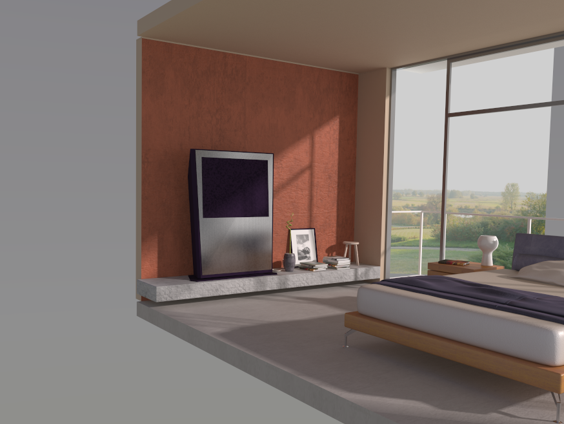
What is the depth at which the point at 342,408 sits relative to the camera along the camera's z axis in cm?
389

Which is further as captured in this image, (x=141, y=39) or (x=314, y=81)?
(x=314, y=81)

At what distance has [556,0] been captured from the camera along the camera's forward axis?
534 centimetres

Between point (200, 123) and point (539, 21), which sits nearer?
point (539, 21)

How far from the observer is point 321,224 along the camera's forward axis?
8.54 metres

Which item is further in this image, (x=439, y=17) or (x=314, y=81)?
(x=314, y=81)

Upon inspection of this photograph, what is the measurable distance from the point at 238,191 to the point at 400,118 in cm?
1912

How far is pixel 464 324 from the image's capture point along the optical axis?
4143 millimetres

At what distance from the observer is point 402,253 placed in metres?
25.3

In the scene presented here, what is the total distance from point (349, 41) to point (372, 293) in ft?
11.0

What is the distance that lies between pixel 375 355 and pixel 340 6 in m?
3.28

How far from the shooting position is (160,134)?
22.8 ft

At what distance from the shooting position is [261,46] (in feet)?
23.6

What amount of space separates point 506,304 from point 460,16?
3.09 m

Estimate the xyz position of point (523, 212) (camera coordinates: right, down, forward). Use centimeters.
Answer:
(1036, 5, 2488)

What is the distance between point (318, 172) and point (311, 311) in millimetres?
2553

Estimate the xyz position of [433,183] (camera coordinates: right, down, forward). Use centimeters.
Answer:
(655, -121, 2507)

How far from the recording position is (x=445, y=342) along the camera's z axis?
4.24 m

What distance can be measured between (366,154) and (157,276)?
3.67 meters

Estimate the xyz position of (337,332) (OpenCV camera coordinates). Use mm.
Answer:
(549, 1186, 5631)

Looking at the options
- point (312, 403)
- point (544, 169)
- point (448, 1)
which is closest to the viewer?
point (312, 403)

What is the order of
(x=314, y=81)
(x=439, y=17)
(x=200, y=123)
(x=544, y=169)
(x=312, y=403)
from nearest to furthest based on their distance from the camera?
(x=312, y=403) < (x=439, y=17) < (x=200, y=123) < (x=314, y=81) < (x=544, y=169)

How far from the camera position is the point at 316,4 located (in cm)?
553
